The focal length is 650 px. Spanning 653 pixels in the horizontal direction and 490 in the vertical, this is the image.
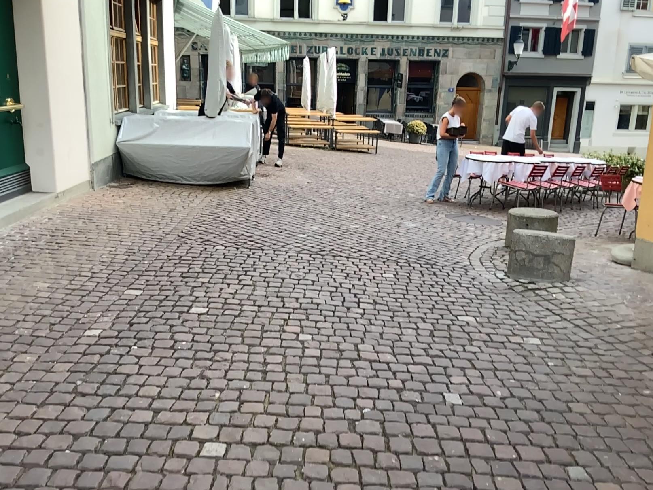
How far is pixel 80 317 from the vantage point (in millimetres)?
3719

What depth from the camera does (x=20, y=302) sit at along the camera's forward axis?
390 cm

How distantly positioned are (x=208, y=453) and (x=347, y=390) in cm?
81

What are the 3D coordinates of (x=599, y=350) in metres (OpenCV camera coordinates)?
(1.55, 0.60, 3.71)

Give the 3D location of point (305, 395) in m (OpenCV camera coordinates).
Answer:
(-0.10, 0.69, 2.95)

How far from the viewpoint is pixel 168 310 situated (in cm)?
392

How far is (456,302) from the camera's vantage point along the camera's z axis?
4447 mm

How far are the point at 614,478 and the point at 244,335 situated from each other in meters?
1.96

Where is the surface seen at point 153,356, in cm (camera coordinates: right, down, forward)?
(-88, 57, 326)

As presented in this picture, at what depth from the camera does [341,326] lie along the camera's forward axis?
3.85 m

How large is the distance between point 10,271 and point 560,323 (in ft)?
12.2

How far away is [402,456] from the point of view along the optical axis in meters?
2.50

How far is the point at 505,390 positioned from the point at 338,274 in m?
2.01

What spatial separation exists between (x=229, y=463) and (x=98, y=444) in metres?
0.52

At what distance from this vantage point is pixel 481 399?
9.87 ft

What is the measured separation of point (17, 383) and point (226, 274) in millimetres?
2024

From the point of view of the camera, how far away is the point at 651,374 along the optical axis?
135 inches

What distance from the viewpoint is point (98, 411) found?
2690 millimetres
